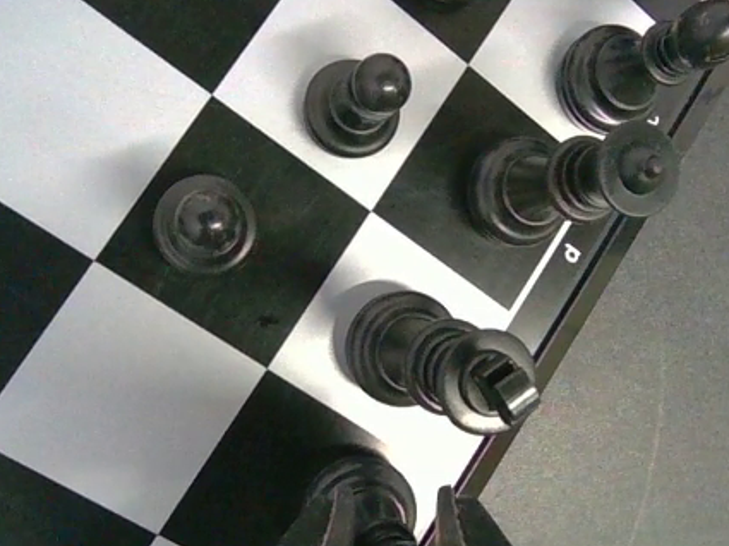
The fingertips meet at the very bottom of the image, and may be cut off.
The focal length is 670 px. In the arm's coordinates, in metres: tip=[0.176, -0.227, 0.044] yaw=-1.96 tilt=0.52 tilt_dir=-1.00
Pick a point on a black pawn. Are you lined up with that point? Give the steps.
Black pawn: pixel (357, 97)
Where the gripper would land: (396, 531)
Offset right in the image ≈ -0.006 m
Offset up in the image ≈ 0.061 m
Image right, in the arm's axes = (cos(yaw), sin(yaw)) = (cos(-1.96), sin(-1.96)) = (-0.379, -0.925)
Image up, in the arm's axes = (-sin(yaw), cos(yaw)) = (0.925, -0.379)
Move = offset right × image right + offset up × image up = -0.006 × (-0.379, -0.925) + 0.061 × (0.925, -0.379) = (0.059, -0.018) m
Goal = tip + move = (0.176, -0.227) + (0.059, -0.018) = (0.235, -0.245) m
Length of the move = √(0.059² + (-0.018)²) = 0.062 m
Lined up (within 0.02 m)? 0.062 ≥ 0.02, so no
